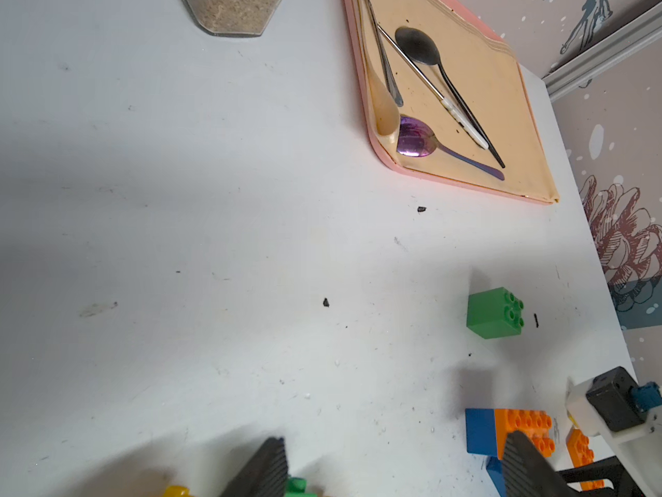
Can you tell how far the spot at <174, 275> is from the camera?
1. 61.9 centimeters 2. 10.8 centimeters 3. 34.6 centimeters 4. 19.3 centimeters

4

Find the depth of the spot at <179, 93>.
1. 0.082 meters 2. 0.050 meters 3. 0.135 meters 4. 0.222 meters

4

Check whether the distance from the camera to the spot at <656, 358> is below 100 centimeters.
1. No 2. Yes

2

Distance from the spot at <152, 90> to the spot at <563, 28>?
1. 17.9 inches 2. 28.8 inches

2

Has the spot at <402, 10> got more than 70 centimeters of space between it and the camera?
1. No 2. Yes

1

